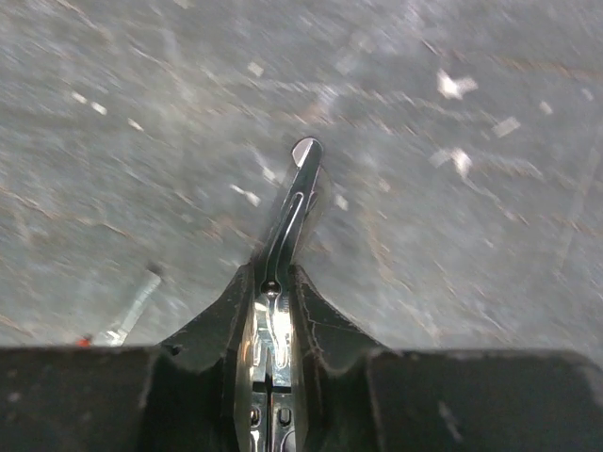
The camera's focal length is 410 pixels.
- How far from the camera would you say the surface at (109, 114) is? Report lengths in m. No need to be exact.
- Approx. 0.14 m.
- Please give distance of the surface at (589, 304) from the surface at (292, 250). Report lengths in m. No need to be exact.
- Approx. 0.11 m.
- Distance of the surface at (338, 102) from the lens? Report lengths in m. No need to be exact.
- Approx. 0.14 m.
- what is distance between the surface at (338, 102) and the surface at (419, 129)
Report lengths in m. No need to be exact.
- Approx. 0.03 m.
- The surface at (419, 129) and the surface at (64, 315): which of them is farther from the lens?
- The surface at (64, 315).
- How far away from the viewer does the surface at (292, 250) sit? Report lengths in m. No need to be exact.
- Approx. 0.15 m.
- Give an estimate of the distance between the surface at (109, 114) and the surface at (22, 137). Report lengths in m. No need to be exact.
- Approx. 0.03 m.
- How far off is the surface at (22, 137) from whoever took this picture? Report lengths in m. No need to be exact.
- Approx. 0.14 m.
